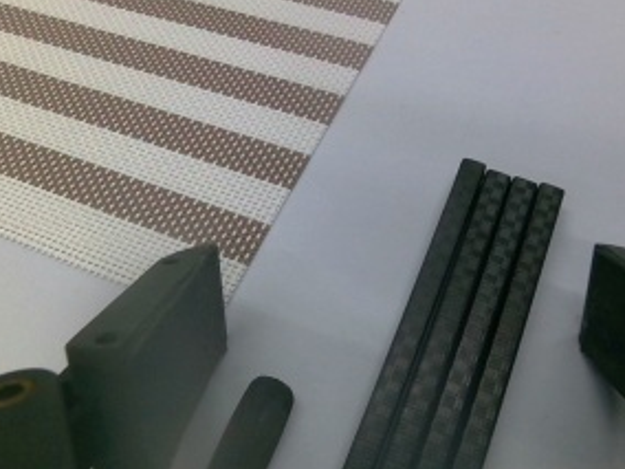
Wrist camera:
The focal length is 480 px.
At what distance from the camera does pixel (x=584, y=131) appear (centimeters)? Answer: Approx. 12.3cm
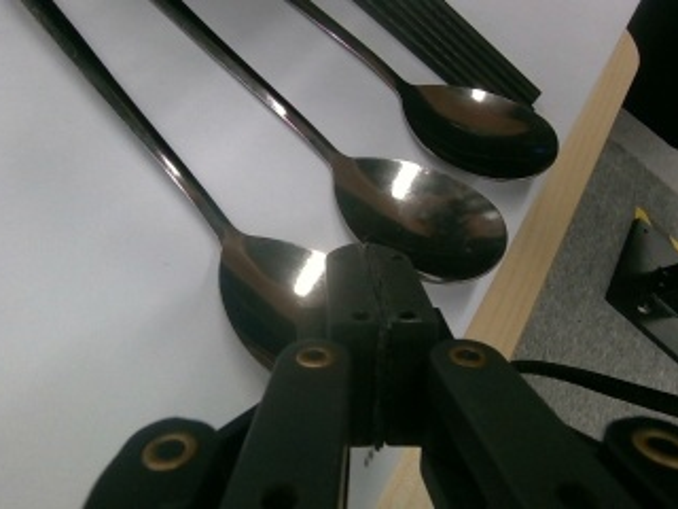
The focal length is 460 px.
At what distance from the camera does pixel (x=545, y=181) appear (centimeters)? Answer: Approx. 18.5cm
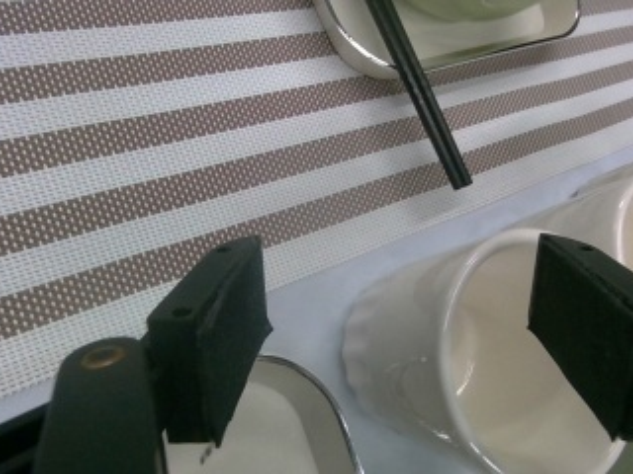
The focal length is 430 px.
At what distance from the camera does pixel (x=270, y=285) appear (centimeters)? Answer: Approx. 15.2cm
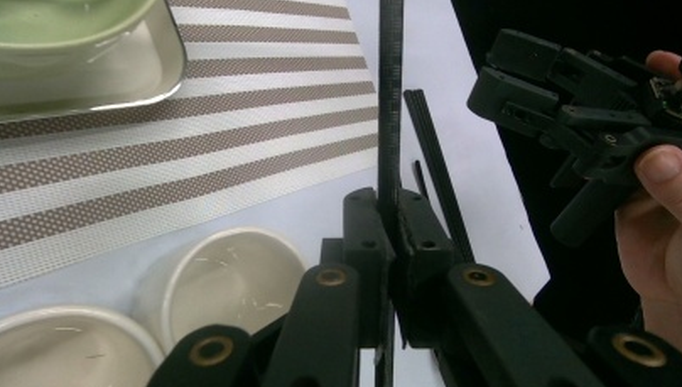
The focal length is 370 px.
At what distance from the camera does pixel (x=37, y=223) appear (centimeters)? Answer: Approx. 15.9cm
